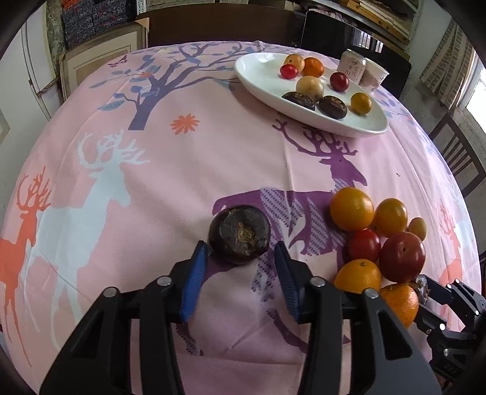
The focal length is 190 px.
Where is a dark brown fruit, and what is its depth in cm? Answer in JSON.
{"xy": [238, 233], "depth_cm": 11.5}
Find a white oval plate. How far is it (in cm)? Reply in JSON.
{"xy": [261, 72], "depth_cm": 26.0}
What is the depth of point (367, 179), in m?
0.176
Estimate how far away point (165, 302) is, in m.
0.066
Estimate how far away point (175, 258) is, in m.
0.119
